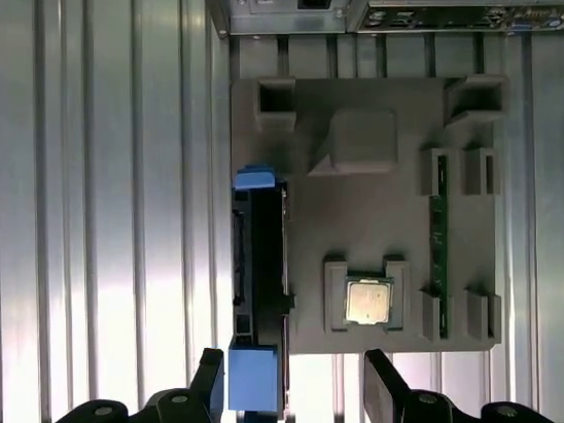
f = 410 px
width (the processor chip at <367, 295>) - 3.3cm
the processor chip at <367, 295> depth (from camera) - 30.9cm
